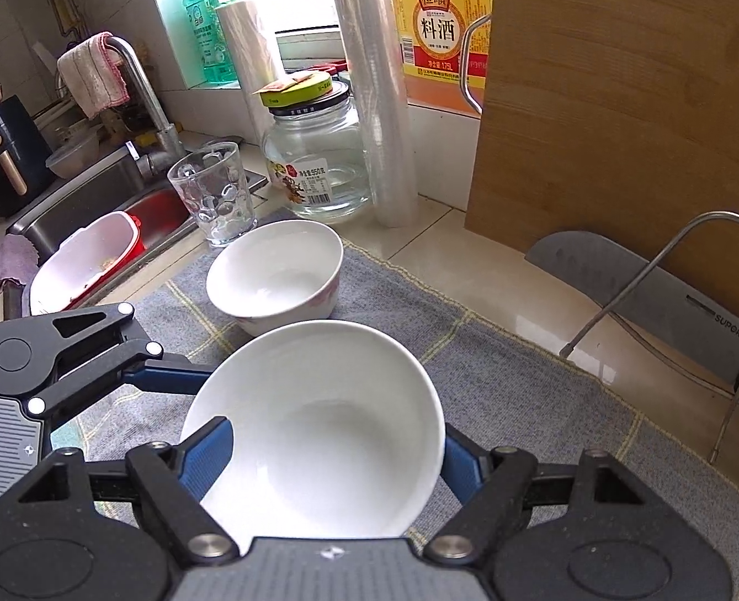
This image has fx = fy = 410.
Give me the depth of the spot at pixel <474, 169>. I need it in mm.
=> 283 millimetres.
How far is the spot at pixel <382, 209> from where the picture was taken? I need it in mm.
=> 409 millimetres.
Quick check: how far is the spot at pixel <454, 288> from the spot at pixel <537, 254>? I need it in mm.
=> 88 millimetres.
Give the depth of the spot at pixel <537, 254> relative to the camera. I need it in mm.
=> 272 millimetres.
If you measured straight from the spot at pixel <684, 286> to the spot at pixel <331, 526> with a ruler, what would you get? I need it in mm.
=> 234 millimetres.
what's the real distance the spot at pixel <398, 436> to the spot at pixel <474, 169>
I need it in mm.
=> 211 millimetres.
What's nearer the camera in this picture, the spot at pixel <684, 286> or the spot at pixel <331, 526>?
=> The spot at pixel <331, 526>.
